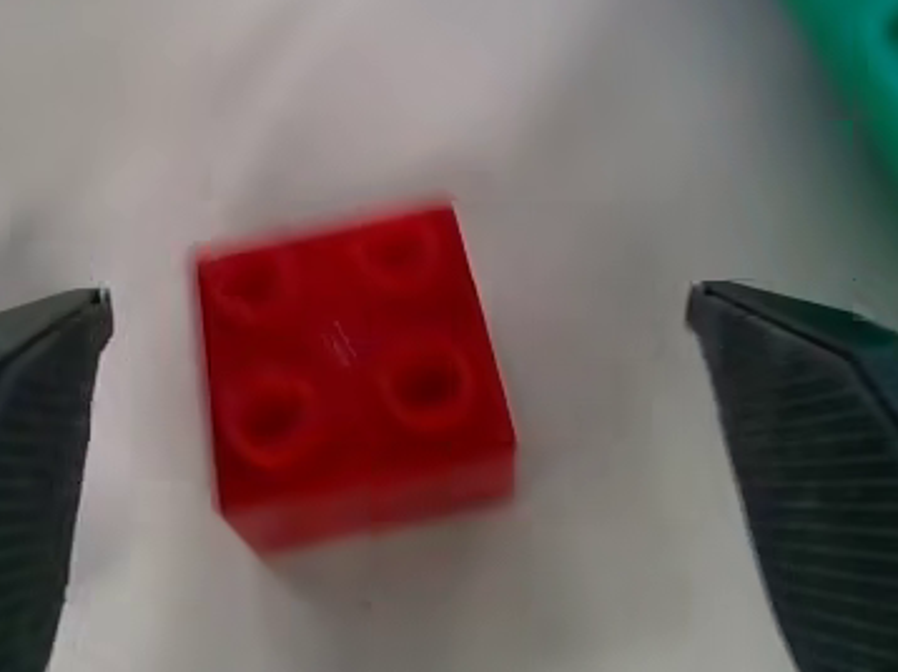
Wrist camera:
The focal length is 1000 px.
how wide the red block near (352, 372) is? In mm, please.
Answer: 32
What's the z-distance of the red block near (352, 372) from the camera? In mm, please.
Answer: 109
